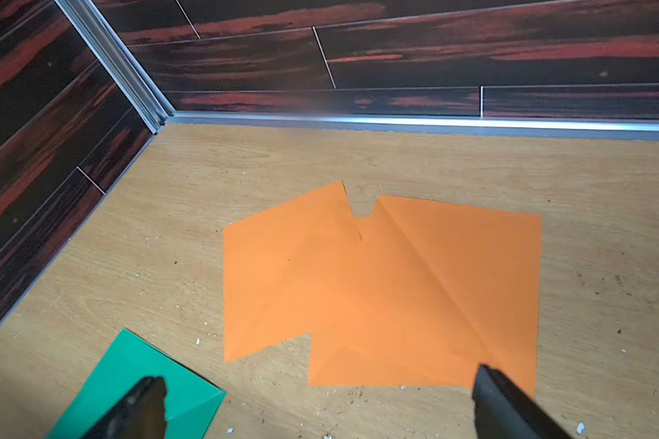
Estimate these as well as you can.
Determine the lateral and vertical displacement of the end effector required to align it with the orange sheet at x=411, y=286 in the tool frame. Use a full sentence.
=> The sideways and vertical offset from the gripper's axis to the orange sheet at x=411, y=286 is 0.108 meters right and 0.185 meters down.
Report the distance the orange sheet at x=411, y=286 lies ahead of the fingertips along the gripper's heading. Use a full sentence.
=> The gripper's remaining advance to be level with the orange sheet at x=411, y=286 is 0.252 meters.
